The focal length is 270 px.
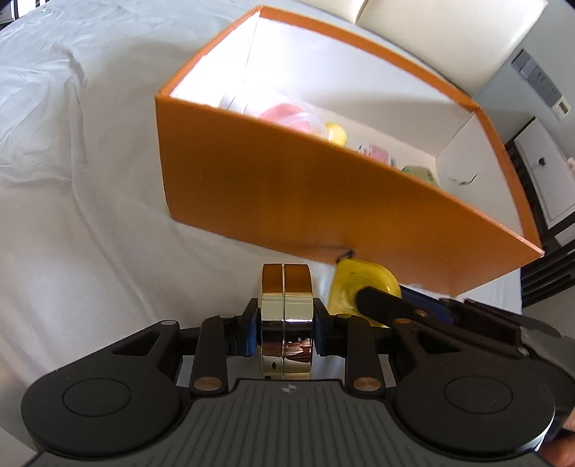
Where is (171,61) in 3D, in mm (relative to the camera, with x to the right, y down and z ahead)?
(-166, -246, 302)

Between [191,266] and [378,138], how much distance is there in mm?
279

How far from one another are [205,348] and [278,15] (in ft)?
0.992

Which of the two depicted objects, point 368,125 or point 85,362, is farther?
point 368,125

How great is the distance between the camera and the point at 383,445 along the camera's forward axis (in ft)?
0.127

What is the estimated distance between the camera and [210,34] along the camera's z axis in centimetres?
37.0

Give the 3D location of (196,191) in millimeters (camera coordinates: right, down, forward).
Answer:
(-57, -26, 161)

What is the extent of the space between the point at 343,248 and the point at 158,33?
483mm

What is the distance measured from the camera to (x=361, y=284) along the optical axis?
0.176m

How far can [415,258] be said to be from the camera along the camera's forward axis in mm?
186

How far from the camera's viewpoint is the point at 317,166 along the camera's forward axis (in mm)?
127

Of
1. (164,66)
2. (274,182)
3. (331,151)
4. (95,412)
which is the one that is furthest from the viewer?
(164,66)

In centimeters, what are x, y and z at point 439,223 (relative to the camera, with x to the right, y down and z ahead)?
(9.1, -0.6, 14.4)

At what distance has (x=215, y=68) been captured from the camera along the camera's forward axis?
174 millimetres

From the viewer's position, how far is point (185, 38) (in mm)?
348

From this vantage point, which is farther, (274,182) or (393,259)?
(393,259)

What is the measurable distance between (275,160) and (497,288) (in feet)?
1.144

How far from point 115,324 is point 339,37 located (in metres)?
0.334

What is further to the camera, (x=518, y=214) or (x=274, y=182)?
(x=518, y=214)

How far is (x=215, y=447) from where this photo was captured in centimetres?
3.9

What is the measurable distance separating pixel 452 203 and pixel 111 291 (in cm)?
22.6

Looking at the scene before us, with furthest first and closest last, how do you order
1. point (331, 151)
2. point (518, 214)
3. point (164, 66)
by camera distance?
1. point (164, 66)
2. point (518, 214)
3. point (331, 151)

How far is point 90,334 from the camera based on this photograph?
0.464 ft
